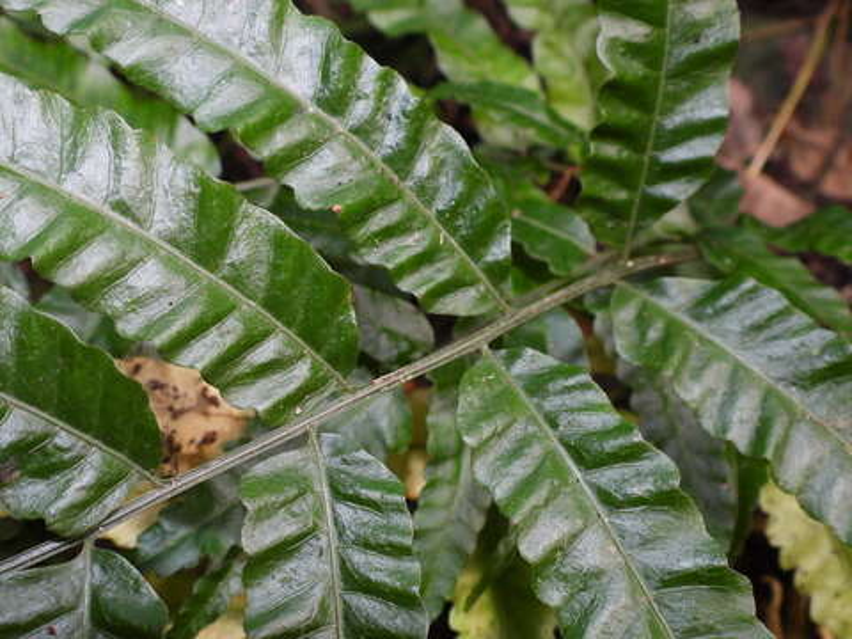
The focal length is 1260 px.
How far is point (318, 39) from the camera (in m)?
0.33
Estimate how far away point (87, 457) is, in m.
0.32
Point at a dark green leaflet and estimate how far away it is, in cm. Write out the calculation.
Location: (446, 504)
Edge pixels: (435, 616), (451, 389)
Apparent size = sqrt((451 - 435)^2 + (616 - 389)^2) = 228 px
Physical size: about 6.5 cm
Depth = focal length * physical size / apparent size = 1260 * 6.5 / 228 = 35.9 cm
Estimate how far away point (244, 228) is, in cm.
32.1
